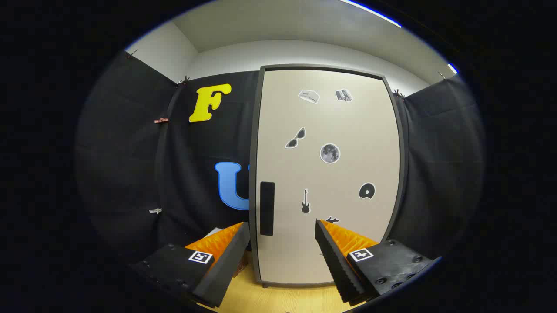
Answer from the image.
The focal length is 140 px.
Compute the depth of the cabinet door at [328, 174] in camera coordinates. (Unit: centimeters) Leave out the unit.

28.3

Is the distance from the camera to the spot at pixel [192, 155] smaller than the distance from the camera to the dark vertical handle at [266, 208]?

No

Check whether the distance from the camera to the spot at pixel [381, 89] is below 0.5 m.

Yes

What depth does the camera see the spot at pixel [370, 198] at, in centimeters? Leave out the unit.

26.5

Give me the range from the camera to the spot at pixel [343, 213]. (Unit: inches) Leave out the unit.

10.8

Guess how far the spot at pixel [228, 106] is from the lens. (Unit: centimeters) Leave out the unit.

70.1

